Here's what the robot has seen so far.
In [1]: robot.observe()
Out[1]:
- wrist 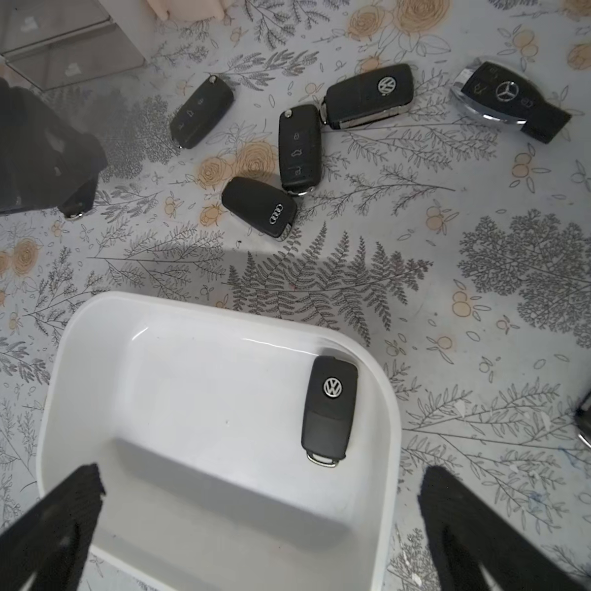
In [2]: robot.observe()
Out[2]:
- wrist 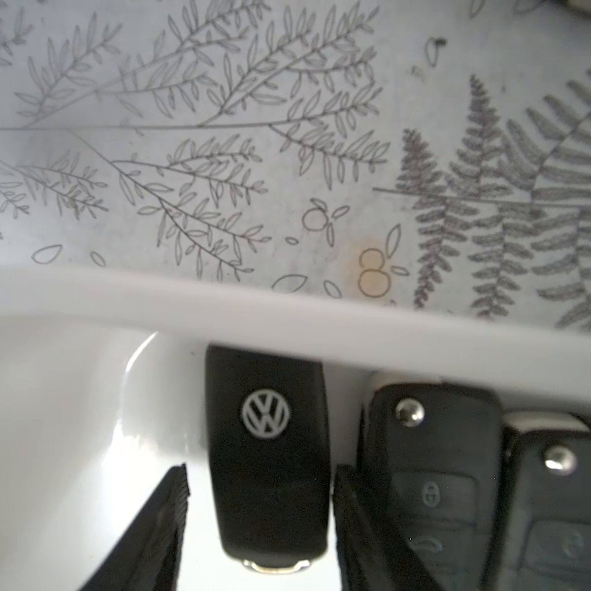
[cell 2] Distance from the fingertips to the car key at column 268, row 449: 14 mm.
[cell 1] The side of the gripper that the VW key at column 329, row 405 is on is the right.
